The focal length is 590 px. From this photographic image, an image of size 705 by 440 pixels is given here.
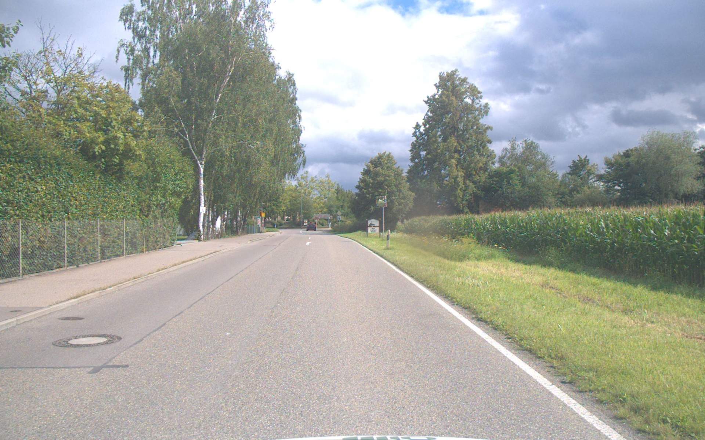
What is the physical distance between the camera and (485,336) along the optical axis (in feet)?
25.5

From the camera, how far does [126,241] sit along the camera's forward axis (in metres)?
21.3

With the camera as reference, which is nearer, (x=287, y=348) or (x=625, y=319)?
(x=287, y=348)

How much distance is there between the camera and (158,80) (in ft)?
113

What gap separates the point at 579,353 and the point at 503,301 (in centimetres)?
363

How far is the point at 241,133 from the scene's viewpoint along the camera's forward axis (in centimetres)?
3800

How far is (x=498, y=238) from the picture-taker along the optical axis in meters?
30.5

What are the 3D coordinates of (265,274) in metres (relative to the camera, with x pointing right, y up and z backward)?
(-2.49, -1.49, -15.93)

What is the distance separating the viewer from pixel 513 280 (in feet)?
47.9

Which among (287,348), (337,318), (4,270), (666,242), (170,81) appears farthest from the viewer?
(170,81)

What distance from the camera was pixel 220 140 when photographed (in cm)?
3640

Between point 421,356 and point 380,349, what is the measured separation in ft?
1.73

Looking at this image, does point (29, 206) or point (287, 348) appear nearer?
point (287, 348)

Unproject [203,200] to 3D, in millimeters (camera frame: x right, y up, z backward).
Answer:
(-9759, 936, -37341)

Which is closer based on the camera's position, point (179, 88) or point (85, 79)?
point (85, 79)

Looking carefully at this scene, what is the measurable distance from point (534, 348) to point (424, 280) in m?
7.53

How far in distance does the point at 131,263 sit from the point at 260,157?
820 inches

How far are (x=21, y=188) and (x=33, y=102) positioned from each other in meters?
4.92

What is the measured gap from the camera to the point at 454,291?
11.8 meters

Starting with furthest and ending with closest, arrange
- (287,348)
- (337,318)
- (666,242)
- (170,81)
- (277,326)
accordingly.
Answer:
(170,81), (666,242), (337,318), (277,326), (287,348)

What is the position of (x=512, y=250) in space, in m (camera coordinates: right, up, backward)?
(7.03, -1.50, -27.05)

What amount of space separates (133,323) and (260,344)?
97.3 inches

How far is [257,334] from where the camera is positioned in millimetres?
7595
